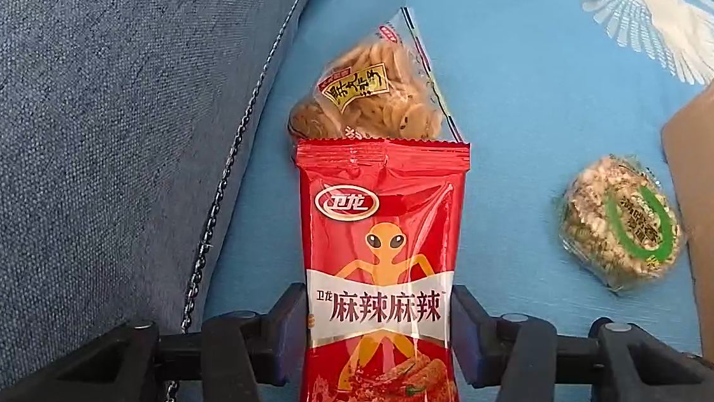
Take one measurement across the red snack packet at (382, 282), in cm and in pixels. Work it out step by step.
Real size ≈ 4.8 cm
Edges: (307, 282), (451, 282)
Apparent size = 451 - 307 = 144 px
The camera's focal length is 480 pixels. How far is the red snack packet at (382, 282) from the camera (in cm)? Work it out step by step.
Depth = focal length * real size / apparent size = 480 * 4.8 / 144 = 16.0 cm
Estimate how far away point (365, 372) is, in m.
0.143
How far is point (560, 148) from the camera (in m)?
0.298
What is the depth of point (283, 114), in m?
0.275
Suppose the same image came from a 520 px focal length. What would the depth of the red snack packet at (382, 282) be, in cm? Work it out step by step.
Depth = focal length * real size / apparent size = 520 * 4.8 / 144 = 17.3 cm
